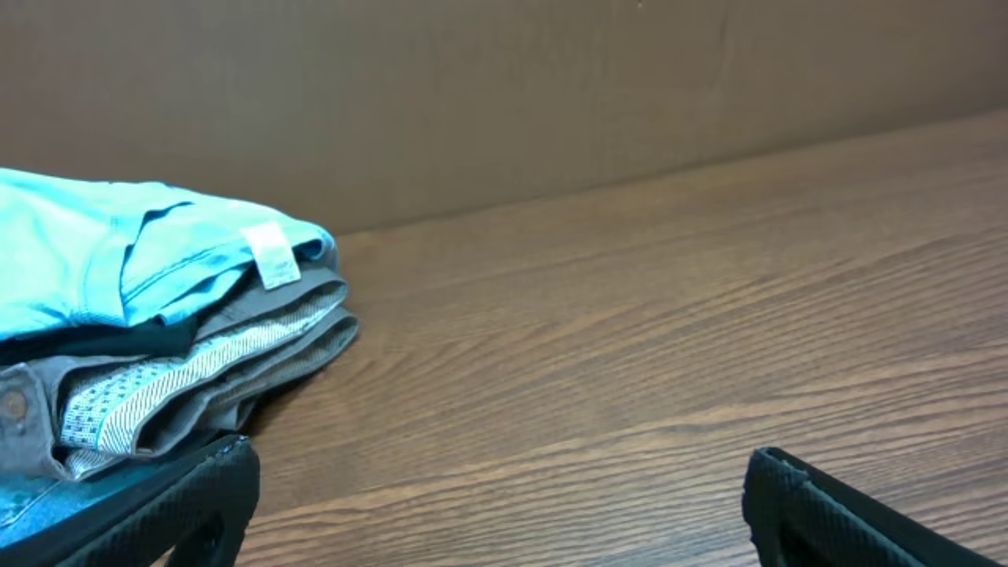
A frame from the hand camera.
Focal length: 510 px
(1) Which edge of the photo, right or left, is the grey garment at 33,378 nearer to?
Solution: Left
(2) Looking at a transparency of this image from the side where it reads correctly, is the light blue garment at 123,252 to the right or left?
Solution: Left
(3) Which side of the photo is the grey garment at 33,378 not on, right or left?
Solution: Right
